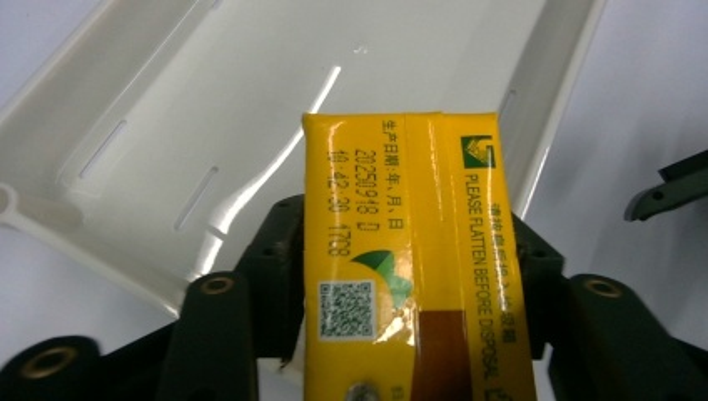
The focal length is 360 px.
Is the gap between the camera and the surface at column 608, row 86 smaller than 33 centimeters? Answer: yes
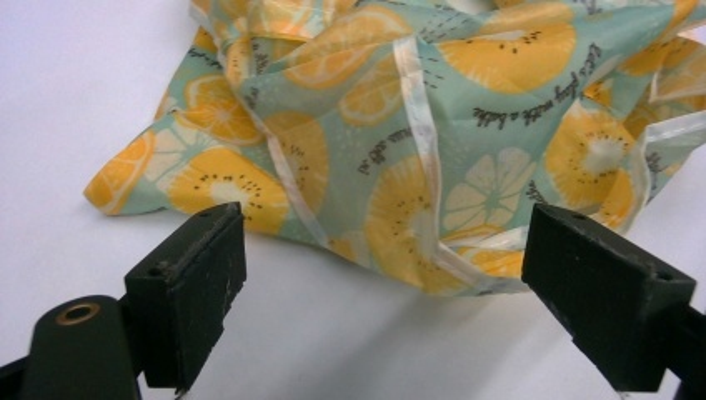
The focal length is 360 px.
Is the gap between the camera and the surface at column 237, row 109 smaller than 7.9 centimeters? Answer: no
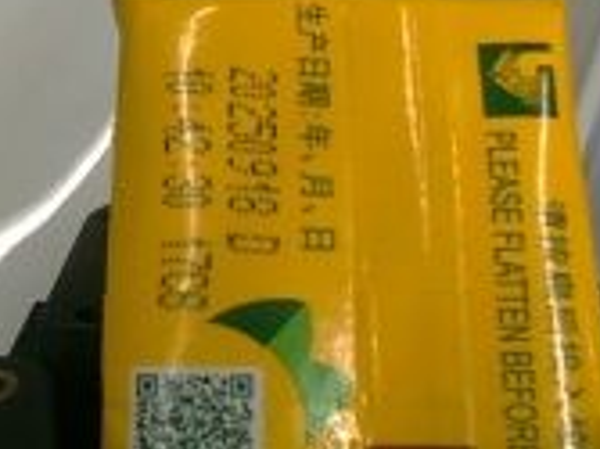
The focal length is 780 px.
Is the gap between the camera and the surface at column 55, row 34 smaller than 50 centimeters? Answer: yes
